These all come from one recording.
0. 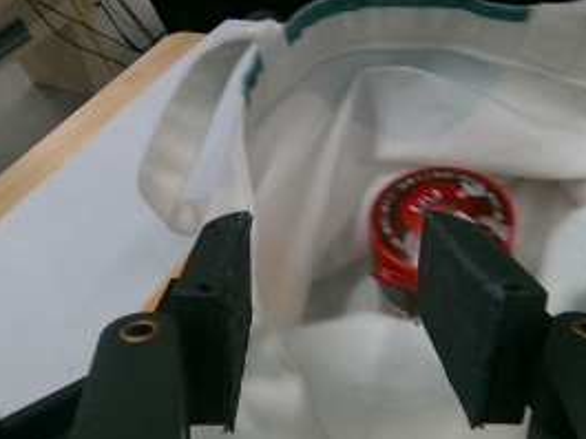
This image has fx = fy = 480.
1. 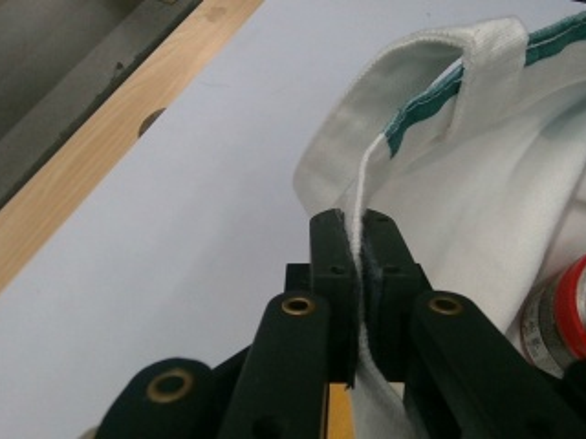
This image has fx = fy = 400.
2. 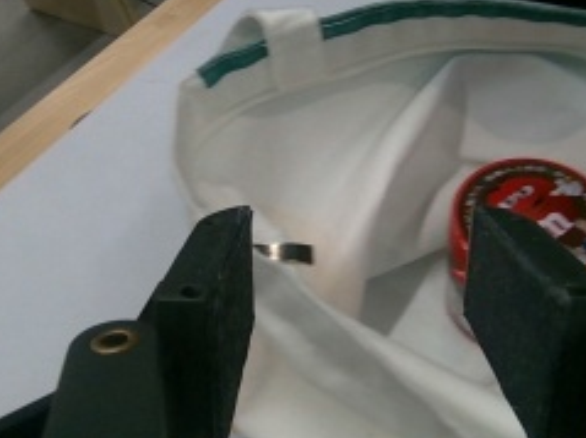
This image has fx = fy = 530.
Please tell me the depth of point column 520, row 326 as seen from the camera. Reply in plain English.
In camera coordinates, point column 520, row 326 has a depth of 8.0 cm.
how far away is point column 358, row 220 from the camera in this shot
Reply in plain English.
Looking through the camera, point column 358, row 220 is about 25.2 cm away.
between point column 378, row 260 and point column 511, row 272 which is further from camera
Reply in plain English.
Of point column 378, row 260 and point column 511, row 272, the more remote from the camera is point column 378, row 260.
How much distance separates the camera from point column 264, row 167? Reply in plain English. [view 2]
The camera sees point column 264, row 167 at a depth of 25.7 cm.
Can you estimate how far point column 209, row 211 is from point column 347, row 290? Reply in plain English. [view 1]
The distance separating point column 347, row 290 and point column 209, row 211 is roughly 23.5 cm.
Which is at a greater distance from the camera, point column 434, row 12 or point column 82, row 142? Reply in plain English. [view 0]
Given point column 434, row 12 and point column 82, row 142, the farther one from the lens is point column 82, row 142.
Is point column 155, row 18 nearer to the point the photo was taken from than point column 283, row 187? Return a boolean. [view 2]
false
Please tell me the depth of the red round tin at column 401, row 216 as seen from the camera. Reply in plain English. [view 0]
Looking through the camera, the red round tin at column 401, row 216 is about 21.7 cm away.
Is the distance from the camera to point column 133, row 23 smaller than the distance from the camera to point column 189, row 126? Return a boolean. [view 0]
false
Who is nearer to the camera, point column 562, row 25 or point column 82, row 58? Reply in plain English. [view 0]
Depth-wise, of point column 562, row 25 and point column 82, row 58, the nearer is point column 562, row 25.
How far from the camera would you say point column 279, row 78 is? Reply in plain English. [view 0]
Point column 279, row 78 sits 23.4 cm from the camera.
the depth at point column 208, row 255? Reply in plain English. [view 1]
The distance from the camera to point column 208, row 255 comes out to 28.6 cm.
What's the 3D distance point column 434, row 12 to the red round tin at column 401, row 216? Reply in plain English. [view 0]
Point column 434, row 12 and the red round tin at column 401, row 216 sit about 10.8 cm from each other.
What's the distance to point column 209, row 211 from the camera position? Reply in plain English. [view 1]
In camera coordinates, point column 209, row 211 has a depth of 30.2 cm.
